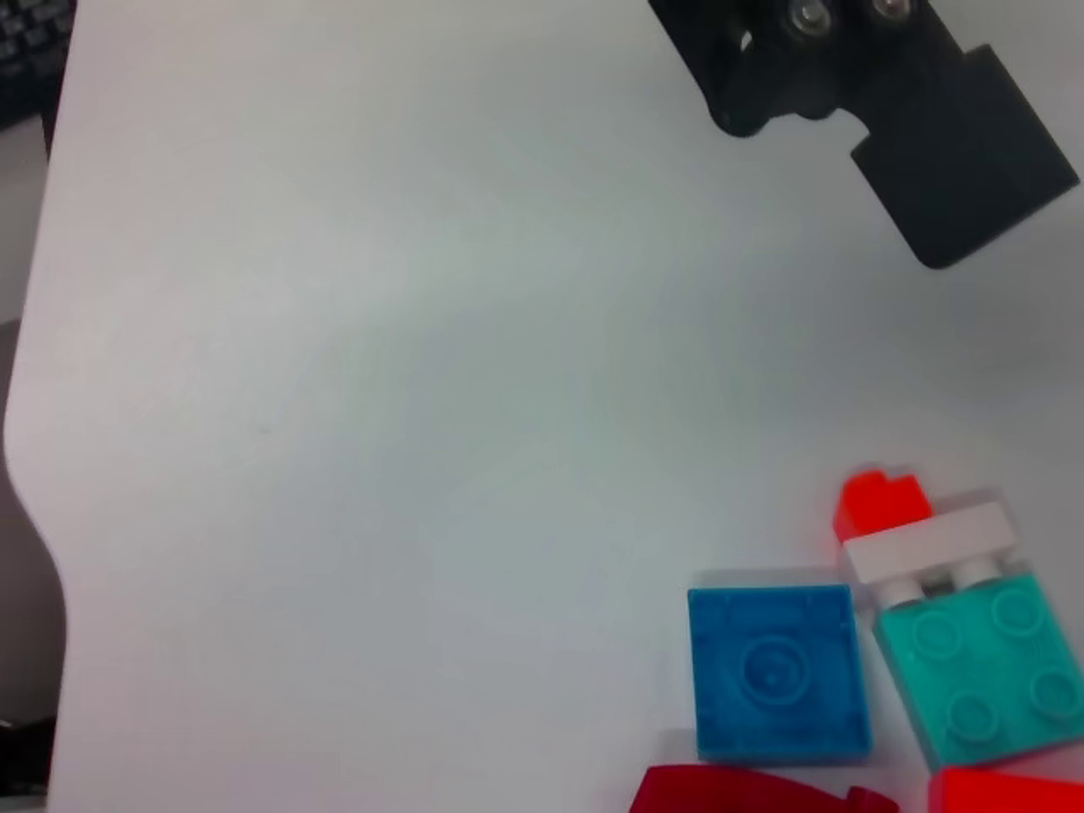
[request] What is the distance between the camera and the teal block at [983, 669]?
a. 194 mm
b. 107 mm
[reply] a. 194 mm
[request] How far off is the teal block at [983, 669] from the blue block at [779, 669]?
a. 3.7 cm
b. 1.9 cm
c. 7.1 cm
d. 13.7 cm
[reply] a. 3.7 cm
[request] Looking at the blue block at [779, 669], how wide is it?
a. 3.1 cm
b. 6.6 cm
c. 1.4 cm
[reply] a. 3.1 cm
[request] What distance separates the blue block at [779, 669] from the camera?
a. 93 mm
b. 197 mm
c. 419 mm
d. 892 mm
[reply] b. 197 mm
